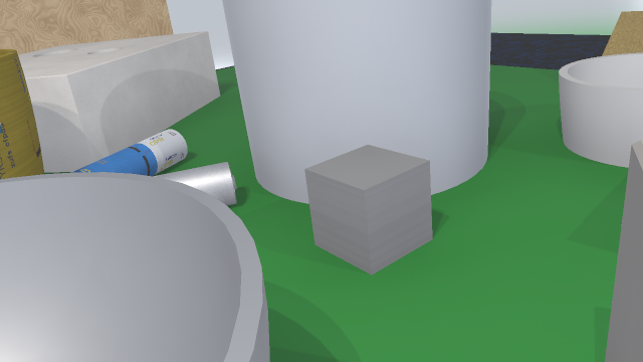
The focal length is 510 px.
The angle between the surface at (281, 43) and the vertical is 1 deg.
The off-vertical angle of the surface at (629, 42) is 45 deg.
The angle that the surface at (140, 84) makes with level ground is 90 deg.
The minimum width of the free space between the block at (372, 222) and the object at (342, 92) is 0.010 meters.
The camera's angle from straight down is 68 deg.
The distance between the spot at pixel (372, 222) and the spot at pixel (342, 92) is 0.065 meters.
